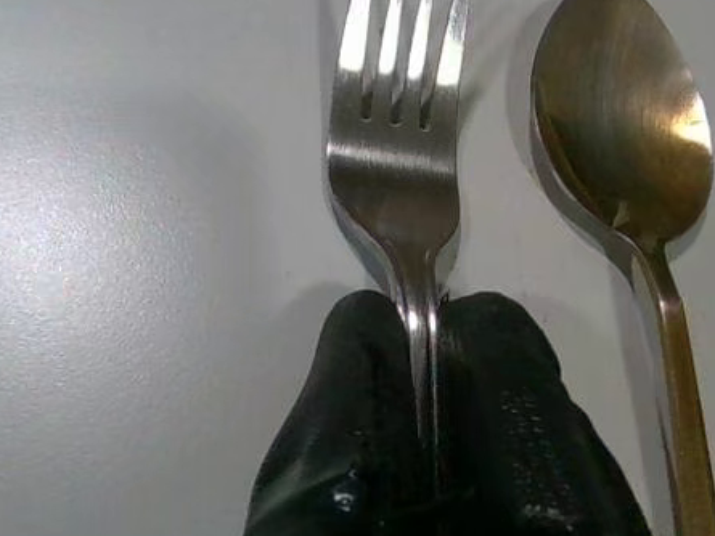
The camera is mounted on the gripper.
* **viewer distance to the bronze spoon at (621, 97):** 126 mm.
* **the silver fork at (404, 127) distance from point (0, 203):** 65 mm.
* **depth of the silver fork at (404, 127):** 111 mm.
